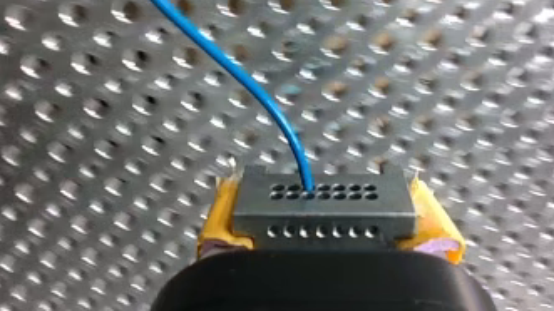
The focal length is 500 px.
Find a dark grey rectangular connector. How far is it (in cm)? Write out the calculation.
Location: (355, 214)
Opposite edges: (235, 207), (412, 207)
Apparent span = 412 - 235 = 177 px
Actual span ≈ 4.3 cm
Distance from the camera = focal length × actual span / apparent span = 500 × 4.3 / 177 = 12.1 cm
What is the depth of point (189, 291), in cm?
8.1
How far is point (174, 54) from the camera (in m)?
0.206
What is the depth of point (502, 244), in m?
0.266
